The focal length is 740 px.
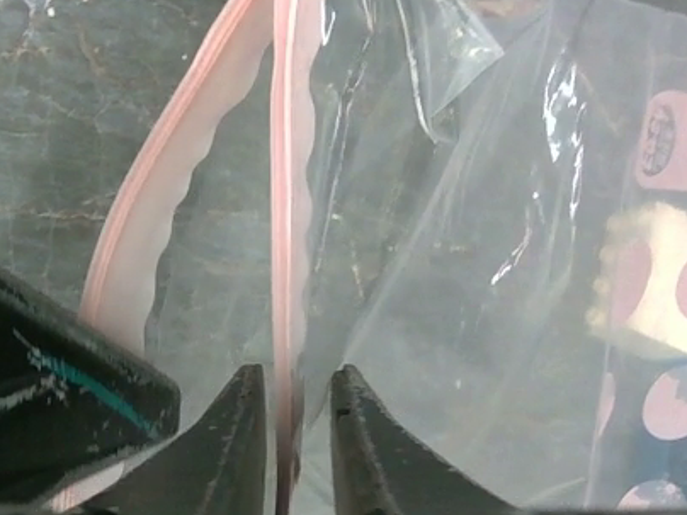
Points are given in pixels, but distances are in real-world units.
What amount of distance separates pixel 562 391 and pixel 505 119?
5.20 inches

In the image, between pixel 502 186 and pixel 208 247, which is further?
pixel 502 186

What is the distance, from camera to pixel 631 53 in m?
0.40

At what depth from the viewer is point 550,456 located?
33.7 cm

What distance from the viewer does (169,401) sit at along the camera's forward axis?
0.15m

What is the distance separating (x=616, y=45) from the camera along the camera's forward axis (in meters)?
0.39

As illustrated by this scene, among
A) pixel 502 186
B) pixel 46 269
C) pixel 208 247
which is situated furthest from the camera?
pixel 502 186

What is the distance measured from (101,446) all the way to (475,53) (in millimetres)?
283

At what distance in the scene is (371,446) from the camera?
98 millimetres

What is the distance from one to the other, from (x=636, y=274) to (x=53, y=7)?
293 millimetres

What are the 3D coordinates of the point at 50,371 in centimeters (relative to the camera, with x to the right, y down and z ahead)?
(-5.2, 2.0, 12.6)

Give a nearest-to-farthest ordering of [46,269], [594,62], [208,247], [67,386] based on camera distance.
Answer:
1. [67,386]
2. [46,269]
3. [208,247]
4. [594,62]

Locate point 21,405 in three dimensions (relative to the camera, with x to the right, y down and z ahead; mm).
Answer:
(-55, 25, 122)

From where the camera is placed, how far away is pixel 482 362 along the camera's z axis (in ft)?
1.10

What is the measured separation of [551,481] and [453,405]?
0.198 feet

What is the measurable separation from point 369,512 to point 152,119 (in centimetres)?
25.7

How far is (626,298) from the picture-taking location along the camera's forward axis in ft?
1.19

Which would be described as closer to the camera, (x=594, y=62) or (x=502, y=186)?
(x=502, y=186)

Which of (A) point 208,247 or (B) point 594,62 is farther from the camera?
(B) point 594,62

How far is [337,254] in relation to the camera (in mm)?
322

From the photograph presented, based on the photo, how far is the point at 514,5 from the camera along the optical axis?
0.38 metres

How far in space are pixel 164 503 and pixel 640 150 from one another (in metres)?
0.36

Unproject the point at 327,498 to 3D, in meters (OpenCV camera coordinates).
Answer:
(-0.007, 0.100, 0.299)
